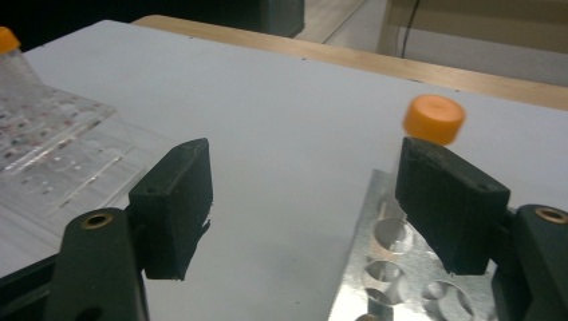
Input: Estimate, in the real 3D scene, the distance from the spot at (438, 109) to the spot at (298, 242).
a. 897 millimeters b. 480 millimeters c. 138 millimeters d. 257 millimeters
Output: c
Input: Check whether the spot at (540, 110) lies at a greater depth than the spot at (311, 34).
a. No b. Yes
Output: a
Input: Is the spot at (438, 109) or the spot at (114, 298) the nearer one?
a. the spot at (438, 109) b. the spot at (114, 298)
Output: b
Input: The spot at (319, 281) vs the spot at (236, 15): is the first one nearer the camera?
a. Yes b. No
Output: a
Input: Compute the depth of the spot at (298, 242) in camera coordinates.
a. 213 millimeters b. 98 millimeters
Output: a
